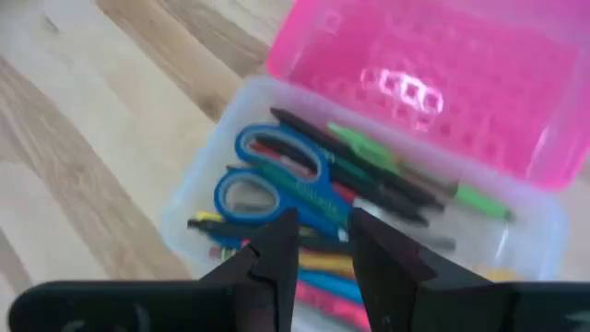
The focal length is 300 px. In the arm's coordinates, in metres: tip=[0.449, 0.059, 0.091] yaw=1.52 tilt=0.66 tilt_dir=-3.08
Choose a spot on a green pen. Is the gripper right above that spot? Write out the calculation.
Green pen: at (370, 151)
Spot straight below the gripper: (323, 236)
Offset right in the image: about 0.035 m
Offset up in the image: about 0.061 m
Image right, in the arm's axes = (cos(yaw), sin(yaw)) = (cos(1.52), sin(1.52)) = (0.051, 0.999)
Image up, in the arm's axes = (-sin(yaw), cos(yaw)) = (-0.999, 0.051)
Move = offset right * image right + offset up * image up = 0.035 * (0.051, 0.999) + 0.061 * (-0.999, 0.051) = (-0.059, 0.038) m
Goal = tip + move = (0.449, 0.059) + (-0.059, 0.038) = (0.390, 0.097) m
Length of the move = sqrt((-0.059)^2 + 0.038^2) = 0.070 m
Lined up (within 0.02 m)? 0.070 >= 0.02, so no
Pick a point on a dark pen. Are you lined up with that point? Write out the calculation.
Dark pen: at (304, 128)
Spot straight below the gripper: (323, 236)
Offset right in the image: about -0.012 m
Offset up in the image: about 0.080 m
Image right, in the arm's axes = (cos(yaw), sin(yaw)) = (cos(1.52), sin(1.52)) = (0.051, 0.999)
Image up, in the arm's axes = (-sin(yaw), cos(yaw)) = (-0.999, 0.051)
Move = offset right * image right + offset up * image up = -0.012 * (0.051, 0.999) + 0.080 * (-0.999, 0.051) = (-0.081, -0.008) m
Goal = tip + move = (0.449, 0.059) + (-0.081, -0.008) = (0.368, 0.051) m
Length of the move = sqrt((-0.081)^2 + (-0.008)^2) = 0.081 m
Lined up (within 0.02 m)? 0.081 >= 0.02, so no
